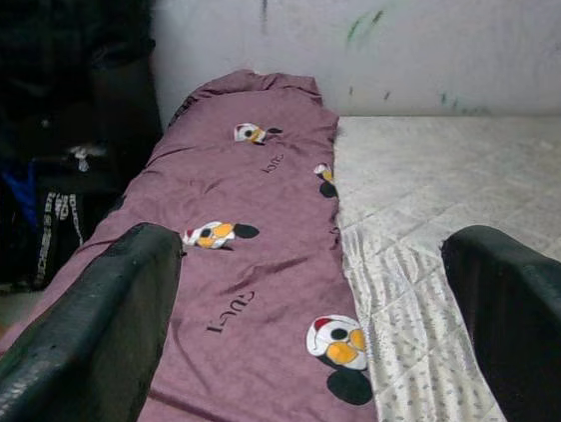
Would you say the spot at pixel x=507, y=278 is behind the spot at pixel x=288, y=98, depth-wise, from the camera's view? nope
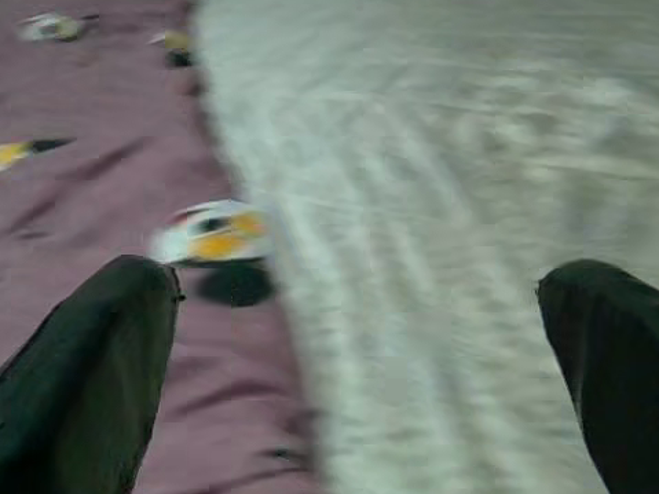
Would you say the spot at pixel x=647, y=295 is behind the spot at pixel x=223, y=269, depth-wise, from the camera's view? nope
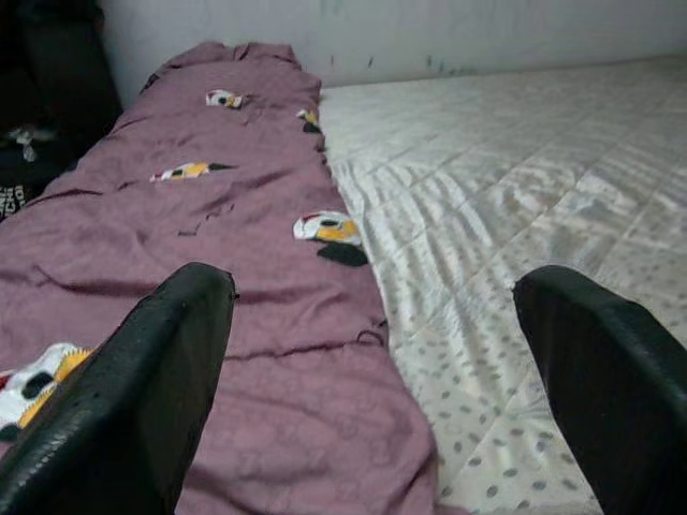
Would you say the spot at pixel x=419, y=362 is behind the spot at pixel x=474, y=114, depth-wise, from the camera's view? nope
